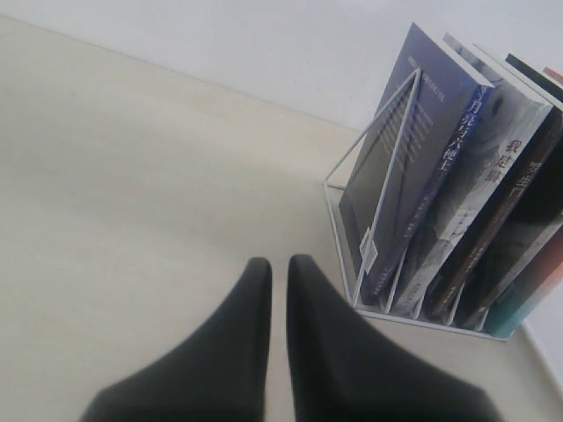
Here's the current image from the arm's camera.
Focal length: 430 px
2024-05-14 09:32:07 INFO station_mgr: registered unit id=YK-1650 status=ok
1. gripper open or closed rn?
Nearly closed, small gap between the fingers.
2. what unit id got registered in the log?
The registered unit id is YK-1650.
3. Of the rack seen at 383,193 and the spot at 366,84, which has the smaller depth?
the rack seen at 383,193
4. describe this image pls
A dark two-finger gripper is over a pale, mostly empty table, with several books standing in a white wire holder on the right.
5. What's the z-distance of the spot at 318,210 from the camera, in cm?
48.9 centimeters
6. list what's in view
A row of books in a white wire rack, a pale tabletop, and two dark gripper fingers.
